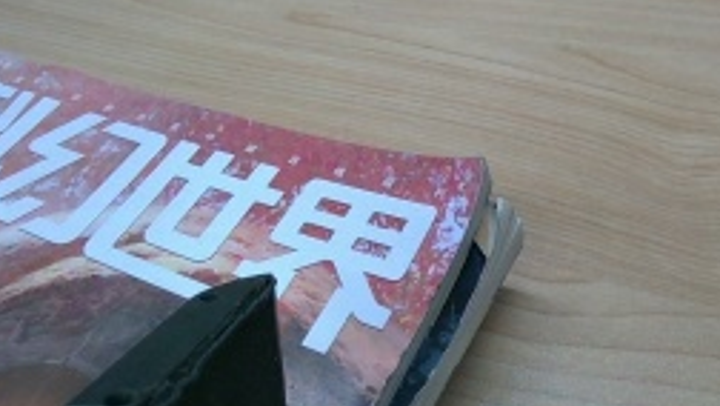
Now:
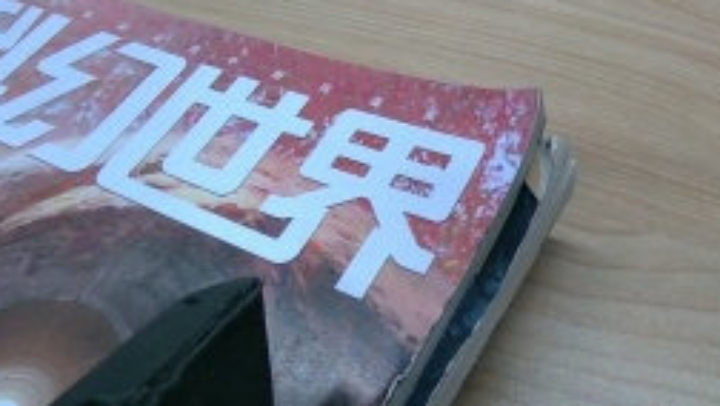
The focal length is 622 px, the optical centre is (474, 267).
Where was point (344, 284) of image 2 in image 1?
[310, 340]
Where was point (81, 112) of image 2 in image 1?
[69, 188]
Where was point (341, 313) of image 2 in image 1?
[307, 367]
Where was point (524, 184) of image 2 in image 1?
[473, 243]
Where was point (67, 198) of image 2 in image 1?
[55, 269]
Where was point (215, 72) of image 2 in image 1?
[193, 148]
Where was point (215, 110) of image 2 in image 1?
[193, 182]
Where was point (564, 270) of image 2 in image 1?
[518, 317]
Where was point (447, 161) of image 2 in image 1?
[403, 224]
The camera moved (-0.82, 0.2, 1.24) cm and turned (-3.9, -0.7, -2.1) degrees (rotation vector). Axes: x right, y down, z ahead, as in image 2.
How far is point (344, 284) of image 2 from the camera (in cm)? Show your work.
In image 1: (310, 340)
Lens distortion: small
Corrected for the turn = (310, 340) rotated by (3.9, 0.7, 2.1) degrees = (317, 291)
Shift in x = 317 - 344 = -27 px
Pixels from centre = 317 - 474 = -157 px
Depth = (focal length * move right - pixels from centre * move ahead) / shift = (622 * (-0.82) - (-157) * 1.24) / (-27) = (-510.04 - (-194.68)) / (-27) = -315.36 / (-27) = 11.7 cm
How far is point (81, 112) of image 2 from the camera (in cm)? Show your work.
In image 1: (69, 188)
Lens distortion: small
Corrected for the turn = (69, 188) rotated by (3.9, 0.7, 2.1) degrees = (79, 131)
Shift in y = 131 - 112 = 19 px
Pixels from centre = 131 - 267 = -136 px
Depth = (focal length * move down - pixels from centre * move ahead) / shift = (622 * 0.2 - (-136) * 1.24) / 19 = (124.4 - (-168.64)) / 19 = 293.04 / 19 = 15.4 cm
